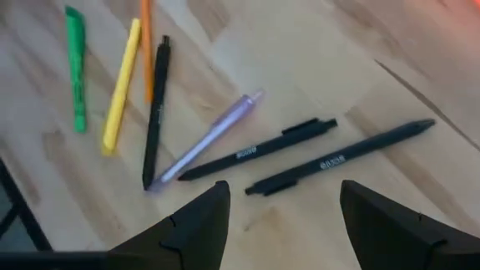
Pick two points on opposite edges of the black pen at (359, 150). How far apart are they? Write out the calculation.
Real span: about 14.7 cm
Edge pixels: (248, 194), (434, 121)
Span in the image = sqrt((434 - 248)^2 + (194 - 121)^2) = 200 px
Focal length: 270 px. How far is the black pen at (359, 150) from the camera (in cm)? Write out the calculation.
Depth = focal length * real span / span in the image = 270 * 14.7 / 200 = 19.8 cm
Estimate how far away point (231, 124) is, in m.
0.232
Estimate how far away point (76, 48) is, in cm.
28.3
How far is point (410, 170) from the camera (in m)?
0.188
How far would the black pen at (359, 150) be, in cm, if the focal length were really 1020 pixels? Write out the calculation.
Depth = focal length * real span / span in the image = 1020 * 14.7 / 200 = 75.0 cm
